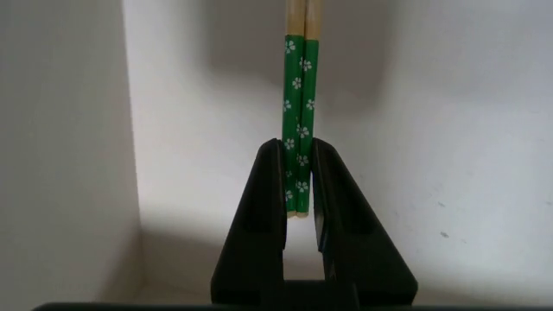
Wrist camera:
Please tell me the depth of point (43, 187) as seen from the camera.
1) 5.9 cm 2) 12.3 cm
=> 2)
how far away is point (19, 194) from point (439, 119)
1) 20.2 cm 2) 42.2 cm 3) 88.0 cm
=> 1)
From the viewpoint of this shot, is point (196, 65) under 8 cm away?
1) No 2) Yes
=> 1)
